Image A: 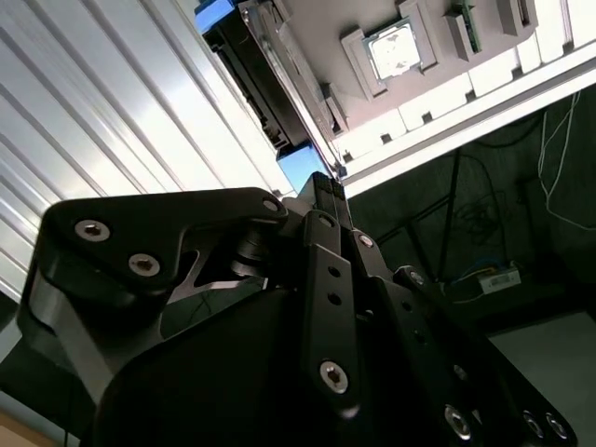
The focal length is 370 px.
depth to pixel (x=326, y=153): 193 mm
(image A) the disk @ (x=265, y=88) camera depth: 172 mm
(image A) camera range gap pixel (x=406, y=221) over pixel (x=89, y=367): 1307 mm
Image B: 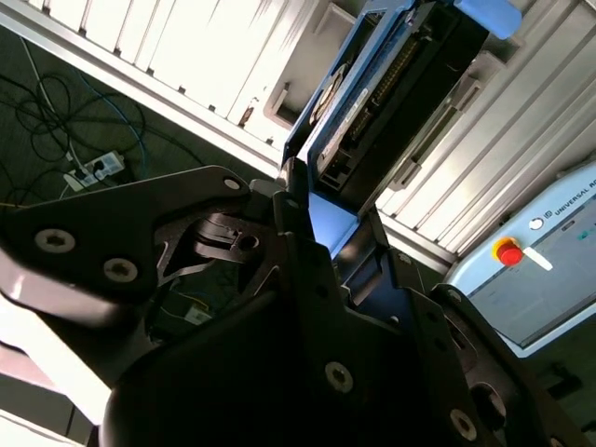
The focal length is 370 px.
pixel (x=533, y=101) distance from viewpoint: 438 mm
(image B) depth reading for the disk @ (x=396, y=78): 124 mm
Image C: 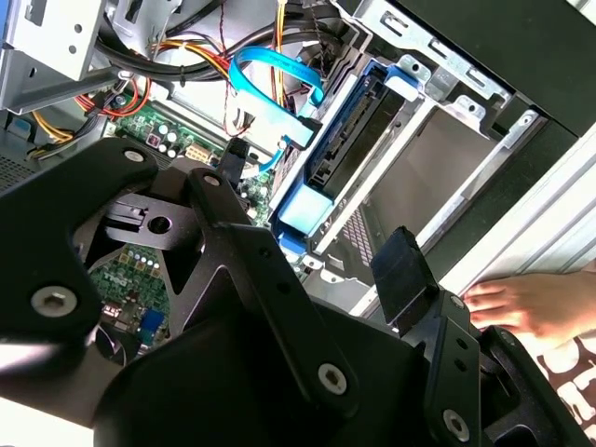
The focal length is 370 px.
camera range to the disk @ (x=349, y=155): 200 mm
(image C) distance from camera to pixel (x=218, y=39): 306 mm
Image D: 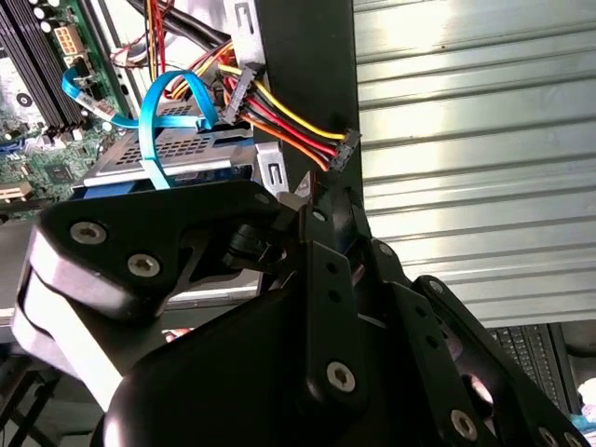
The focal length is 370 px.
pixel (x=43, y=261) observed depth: 68 mm
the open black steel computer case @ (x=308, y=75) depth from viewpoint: 151 mm
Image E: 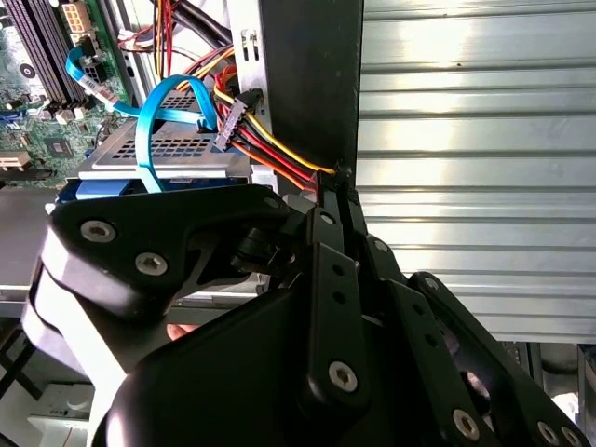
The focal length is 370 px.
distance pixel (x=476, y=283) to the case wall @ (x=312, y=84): 402 mm
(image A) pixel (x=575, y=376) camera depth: 1416 mm
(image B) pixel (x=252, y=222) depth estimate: 109 mm
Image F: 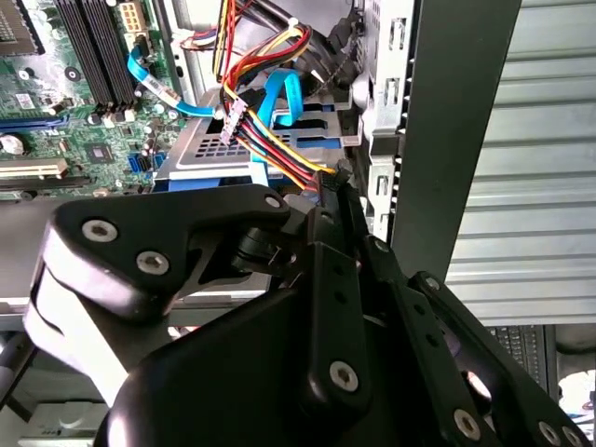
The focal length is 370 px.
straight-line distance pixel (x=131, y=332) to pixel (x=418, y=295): 73 mm
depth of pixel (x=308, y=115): 264 mm
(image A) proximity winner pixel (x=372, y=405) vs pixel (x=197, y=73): Pixel (x=372, y=405)
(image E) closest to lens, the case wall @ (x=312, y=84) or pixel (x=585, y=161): The case wall @ (x=312, y=84)
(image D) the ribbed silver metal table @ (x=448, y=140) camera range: 355 mm
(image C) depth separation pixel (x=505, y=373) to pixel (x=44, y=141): 240 mm
